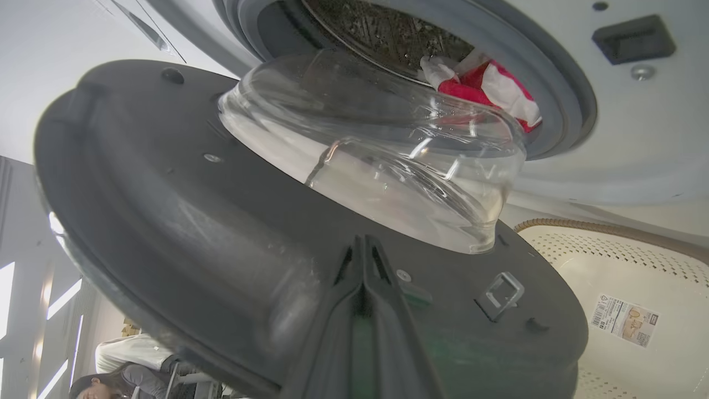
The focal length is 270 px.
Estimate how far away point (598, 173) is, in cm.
26.7
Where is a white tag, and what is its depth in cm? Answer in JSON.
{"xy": [621, 317], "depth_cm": 42.1}
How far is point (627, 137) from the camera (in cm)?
18.1
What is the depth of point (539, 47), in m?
0.14
